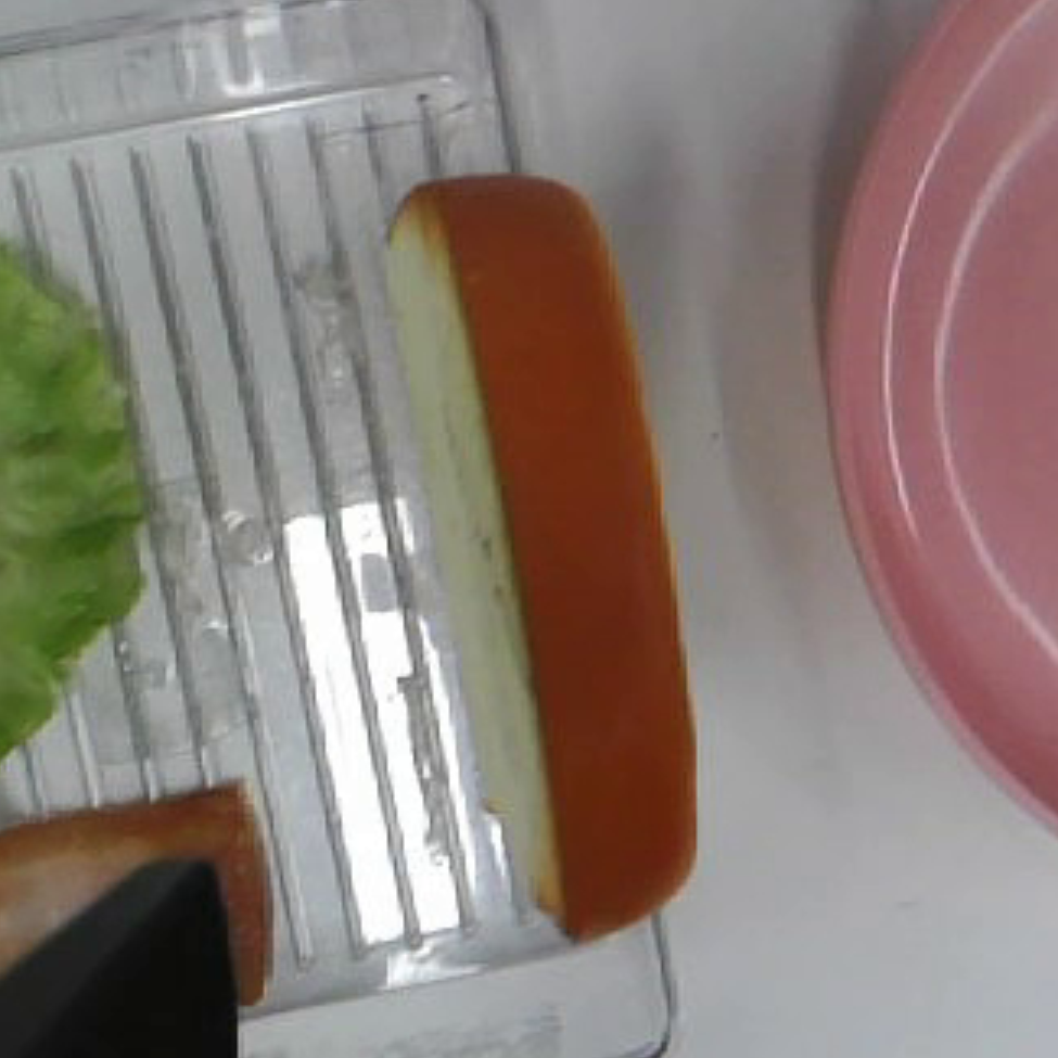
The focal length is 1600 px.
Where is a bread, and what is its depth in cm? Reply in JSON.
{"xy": [558, 548], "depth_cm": 17.9}
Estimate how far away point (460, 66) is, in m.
0.308
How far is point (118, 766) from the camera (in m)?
0.315
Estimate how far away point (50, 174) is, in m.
0.306
